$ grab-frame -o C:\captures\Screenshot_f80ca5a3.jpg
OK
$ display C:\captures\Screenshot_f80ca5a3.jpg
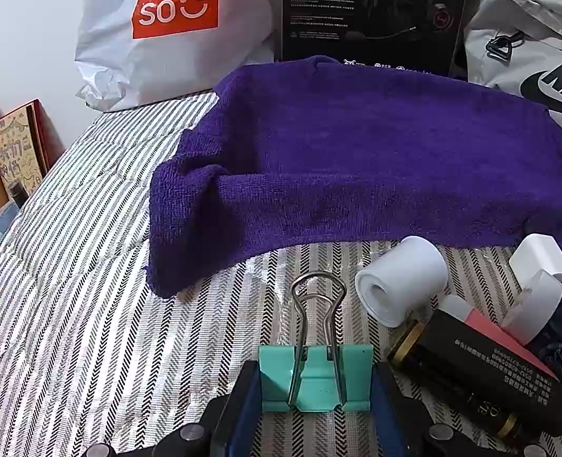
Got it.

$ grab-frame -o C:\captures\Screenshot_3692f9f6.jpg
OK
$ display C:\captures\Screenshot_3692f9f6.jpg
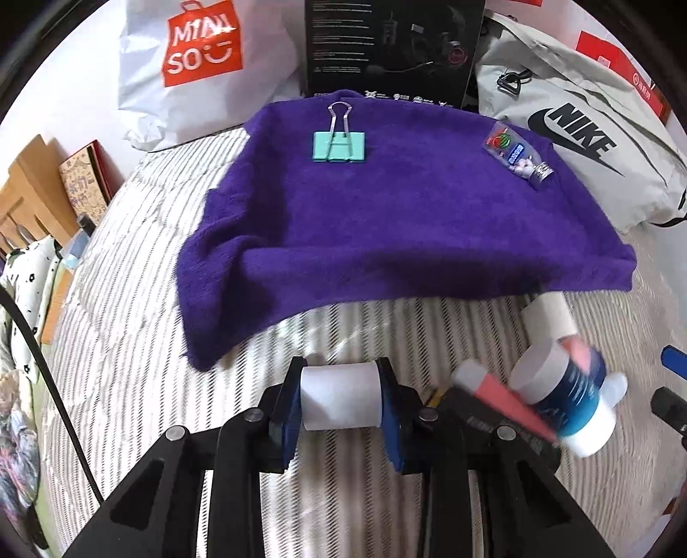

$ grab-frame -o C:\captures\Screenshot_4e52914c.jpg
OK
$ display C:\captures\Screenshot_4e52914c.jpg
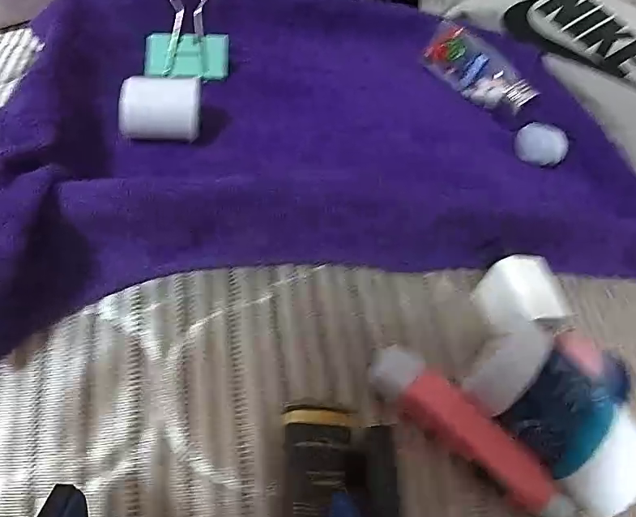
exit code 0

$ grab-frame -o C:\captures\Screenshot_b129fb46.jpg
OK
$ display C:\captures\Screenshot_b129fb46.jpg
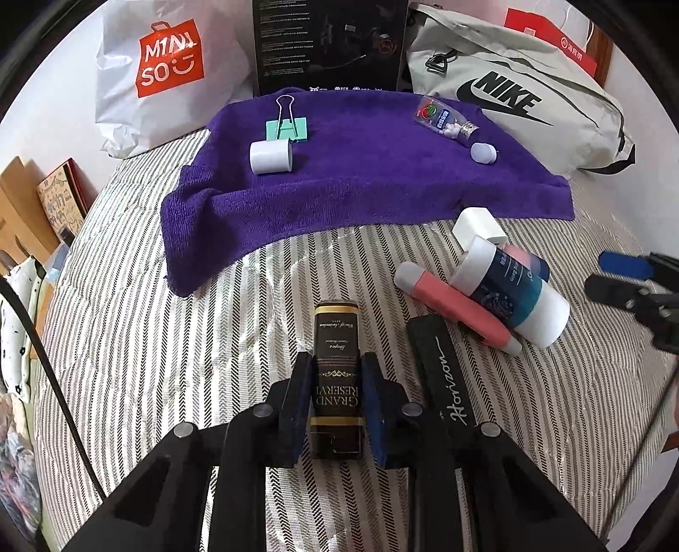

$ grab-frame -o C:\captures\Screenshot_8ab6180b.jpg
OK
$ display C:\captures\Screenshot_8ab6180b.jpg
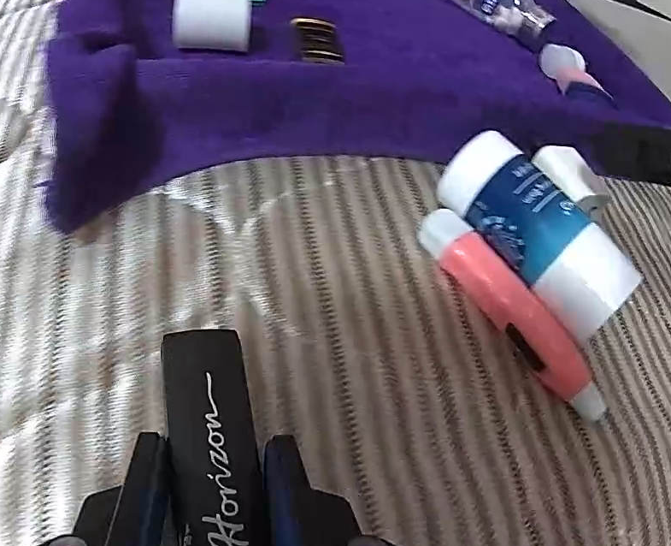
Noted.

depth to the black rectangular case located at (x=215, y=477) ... 4 inches
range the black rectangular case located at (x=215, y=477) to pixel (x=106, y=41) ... 5 inches
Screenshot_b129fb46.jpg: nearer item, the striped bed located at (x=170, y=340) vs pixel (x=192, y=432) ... pixel (x=192, y=432)
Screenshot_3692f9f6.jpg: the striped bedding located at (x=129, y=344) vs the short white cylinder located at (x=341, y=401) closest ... the short white cylinder
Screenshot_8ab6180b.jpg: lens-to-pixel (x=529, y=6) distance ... 12 inches
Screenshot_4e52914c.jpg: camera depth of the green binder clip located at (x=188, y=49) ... 10 inches
